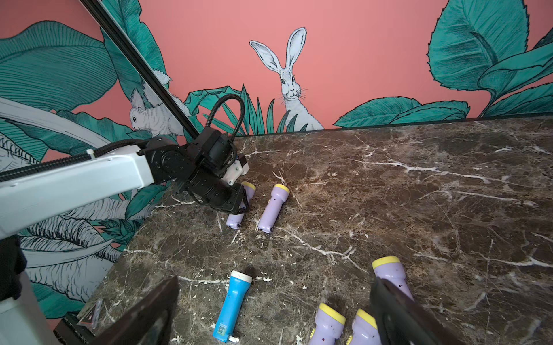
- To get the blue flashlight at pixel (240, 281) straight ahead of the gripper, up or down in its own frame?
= down
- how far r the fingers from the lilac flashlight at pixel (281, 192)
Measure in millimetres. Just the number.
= 416
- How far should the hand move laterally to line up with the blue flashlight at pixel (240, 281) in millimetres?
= left by 71
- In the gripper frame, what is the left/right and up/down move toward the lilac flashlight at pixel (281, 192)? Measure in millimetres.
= right by 16; down by 173
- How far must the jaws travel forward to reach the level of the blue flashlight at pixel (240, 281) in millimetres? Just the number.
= 210
